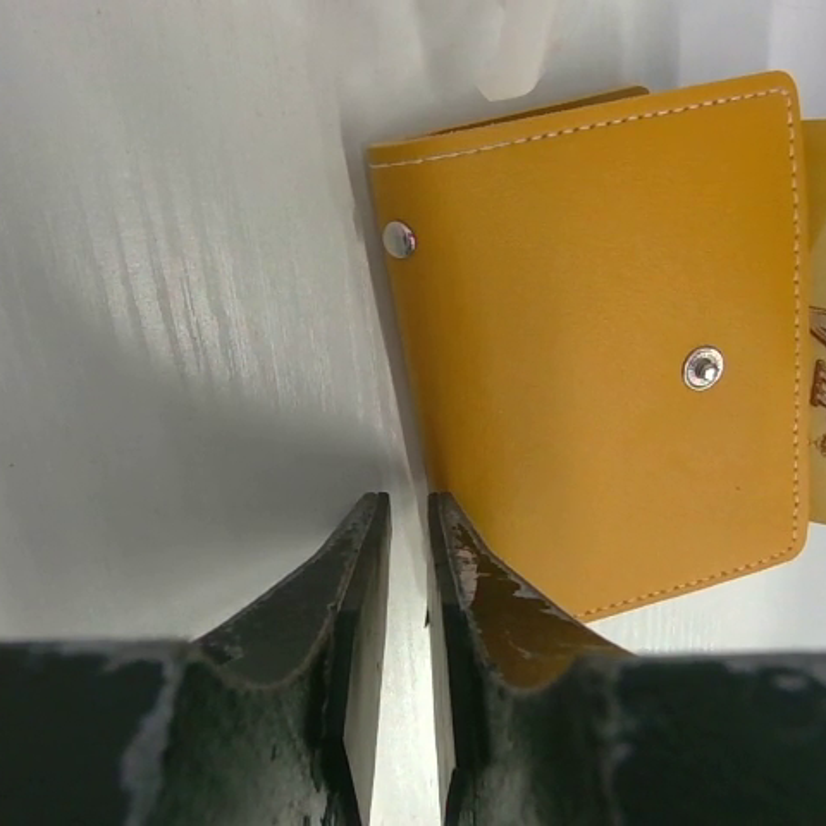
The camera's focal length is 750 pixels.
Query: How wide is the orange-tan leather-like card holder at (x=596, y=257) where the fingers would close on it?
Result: 8 cm.
